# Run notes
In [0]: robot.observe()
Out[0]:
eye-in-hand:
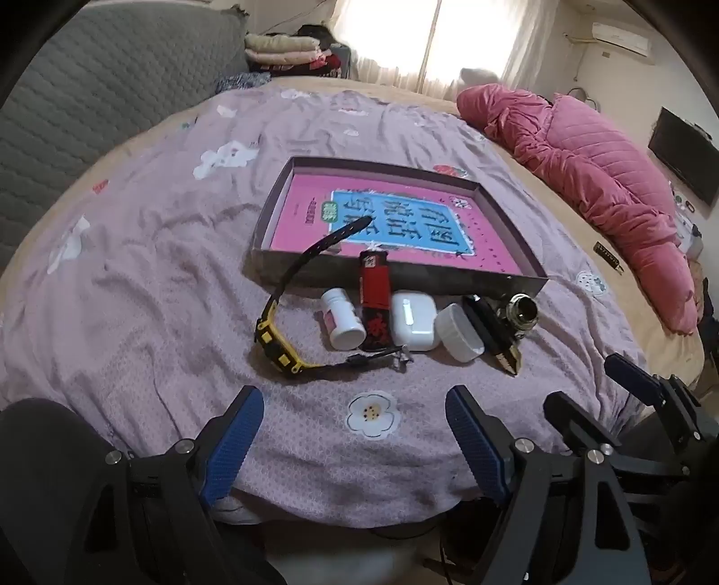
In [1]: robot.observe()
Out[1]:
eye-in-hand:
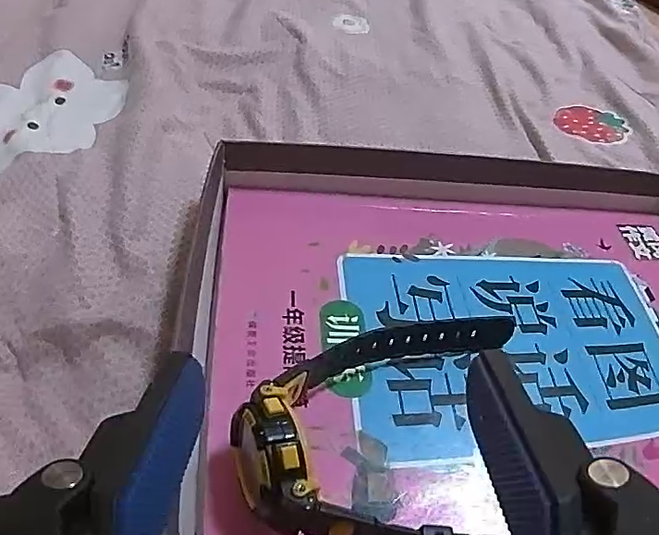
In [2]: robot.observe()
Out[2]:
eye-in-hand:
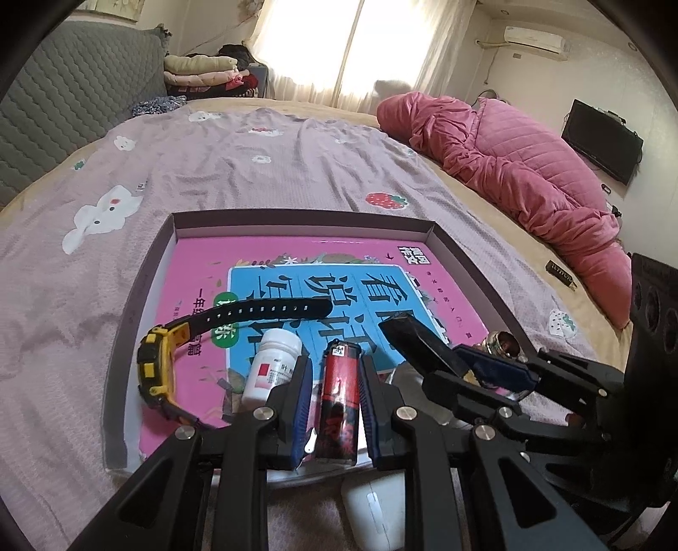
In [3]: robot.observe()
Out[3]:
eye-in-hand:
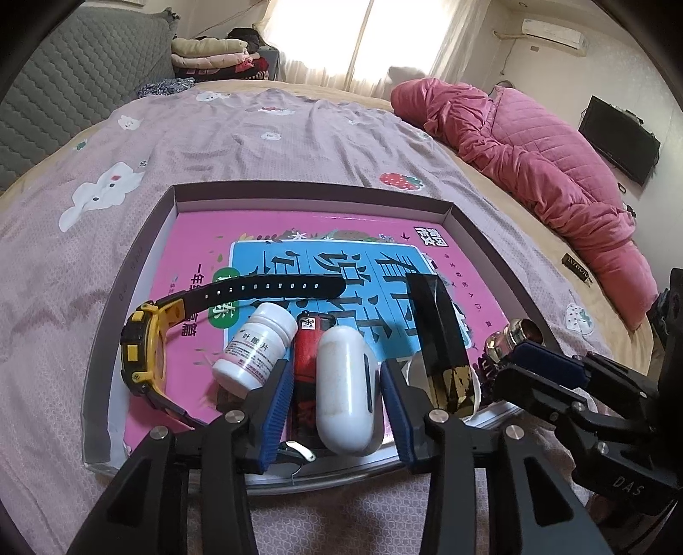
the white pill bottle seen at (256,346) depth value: 11.4 cm
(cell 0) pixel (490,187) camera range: 46.4 cm
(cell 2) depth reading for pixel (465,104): 75.7 cm
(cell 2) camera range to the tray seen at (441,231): 29.2 cm
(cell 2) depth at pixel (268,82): 184.2 cm
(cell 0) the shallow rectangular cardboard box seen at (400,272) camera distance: 23.4 cm
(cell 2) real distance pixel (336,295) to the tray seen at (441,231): 16.8 cm
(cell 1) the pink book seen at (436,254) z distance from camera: 29.0 cm
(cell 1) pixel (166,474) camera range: 8.9 cm
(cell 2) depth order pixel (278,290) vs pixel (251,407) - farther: pixel (278,290)
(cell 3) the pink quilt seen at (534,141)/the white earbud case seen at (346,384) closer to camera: the white earbud case
